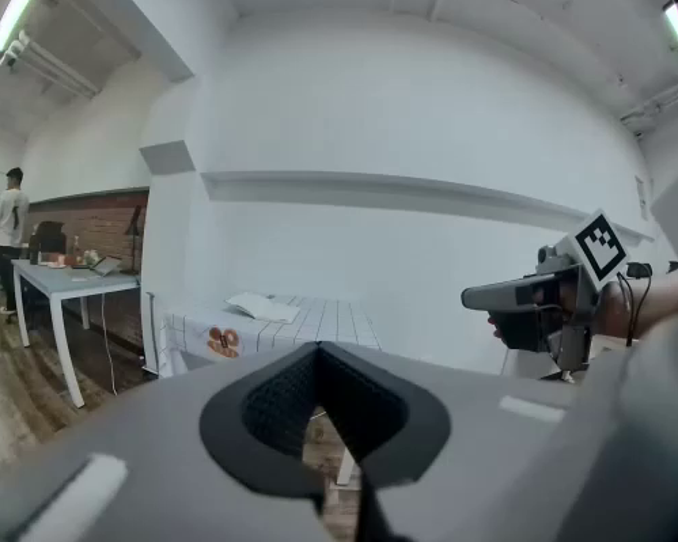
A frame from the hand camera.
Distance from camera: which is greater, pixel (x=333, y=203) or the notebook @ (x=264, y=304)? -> Pixel (x=333, y=203).
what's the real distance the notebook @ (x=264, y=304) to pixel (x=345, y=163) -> I'd say 85 centimeters.
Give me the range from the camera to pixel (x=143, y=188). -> It's 107 centimeters away.
